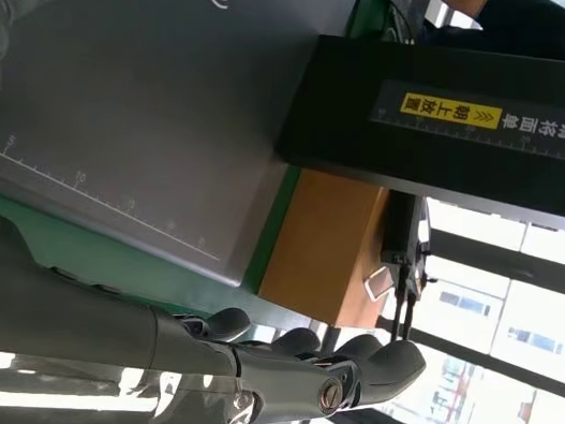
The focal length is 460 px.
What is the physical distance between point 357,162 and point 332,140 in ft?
0.12

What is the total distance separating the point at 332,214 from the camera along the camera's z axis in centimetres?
60.8

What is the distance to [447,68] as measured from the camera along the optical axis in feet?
1.54

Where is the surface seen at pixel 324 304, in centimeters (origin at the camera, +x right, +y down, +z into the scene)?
(5.3, 11.6, 57.8)

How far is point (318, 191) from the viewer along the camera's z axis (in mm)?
624

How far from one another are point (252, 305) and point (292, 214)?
13.4 centimetres

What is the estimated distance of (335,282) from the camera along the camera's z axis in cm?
58.1

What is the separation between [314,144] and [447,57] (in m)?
0.16

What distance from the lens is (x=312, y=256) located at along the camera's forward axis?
601mm

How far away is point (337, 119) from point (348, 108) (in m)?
0.02

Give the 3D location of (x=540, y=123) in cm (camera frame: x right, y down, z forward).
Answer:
(23.9, -8.1, 41.6)

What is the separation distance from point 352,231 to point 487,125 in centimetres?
21.8

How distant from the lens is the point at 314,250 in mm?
603

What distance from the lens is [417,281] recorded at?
64.3cm

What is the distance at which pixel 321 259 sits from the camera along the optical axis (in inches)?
23.46

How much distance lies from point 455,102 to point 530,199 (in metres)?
0.12

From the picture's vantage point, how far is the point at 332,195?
2.018 ft

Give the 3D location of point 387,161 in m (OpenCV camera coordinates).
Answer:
(0.106, -0.051, 0.464)
